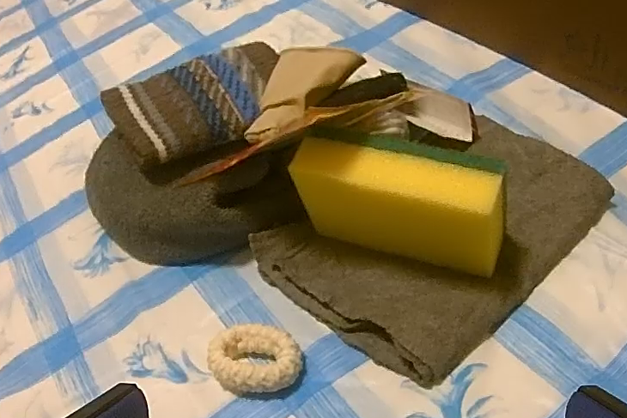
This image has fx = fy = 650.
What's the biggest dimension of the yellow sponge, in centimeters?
About 11.6 centimeters.

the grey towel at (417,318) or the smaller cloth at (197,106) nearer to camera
The grey towel.

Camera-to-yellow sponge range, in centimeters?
About 33.3 centimeters.

